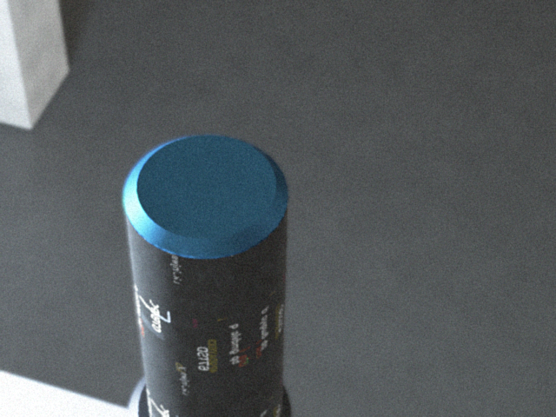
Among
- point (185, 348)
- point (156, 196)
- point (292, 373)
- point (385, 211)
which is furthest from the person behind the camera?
point (385, 211)

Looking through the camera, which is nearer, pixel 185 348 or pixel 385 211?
pixel 185 348

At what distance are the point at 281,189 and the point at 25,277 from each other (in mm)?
1468

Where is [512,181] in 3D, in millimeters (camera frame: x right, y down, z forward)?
(369, -43, 1959)

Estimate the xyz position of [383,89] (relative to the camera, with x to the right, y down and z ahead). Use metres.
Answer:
(0.177, -0.199, 2.091)

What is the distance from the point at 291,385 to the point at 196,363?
128.8 cm

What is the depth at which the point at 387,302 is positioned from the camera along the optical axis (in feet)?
5.90

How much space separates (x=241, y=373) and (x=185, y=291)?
5.3 centimetres

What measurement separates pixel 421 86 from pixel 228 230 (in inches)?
68.57

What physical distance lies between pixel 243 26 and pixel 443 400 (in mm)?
817

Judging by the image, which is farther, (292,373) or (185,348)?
(292,373)

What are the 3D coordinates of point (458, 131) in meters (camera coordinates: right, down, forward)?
(0.293, -0.125, 2.029)

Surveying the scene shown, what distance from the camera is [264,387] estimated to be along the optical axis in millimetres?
457

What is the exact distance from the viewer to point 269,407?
472 millimetres

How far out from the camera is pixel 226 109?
6.744ft

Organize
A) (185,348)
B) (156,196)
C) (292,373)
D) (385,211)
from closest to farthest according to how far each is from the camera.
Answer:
1. (156,196)
2. (185,348)
3. (292,373)
4. (385,211)

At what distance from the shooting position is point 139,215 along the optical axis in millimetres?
394

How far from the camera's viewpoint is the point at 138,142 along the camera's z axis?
2.00 metres

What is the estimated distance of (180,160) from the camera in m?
0.41

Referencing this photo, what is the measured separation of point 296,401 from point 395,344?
0.17 m

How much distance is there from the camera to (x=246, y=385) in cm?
44.6

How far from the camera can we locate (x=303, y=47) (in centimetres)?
215.8

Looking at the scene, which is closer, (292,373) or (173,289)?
(173,289)
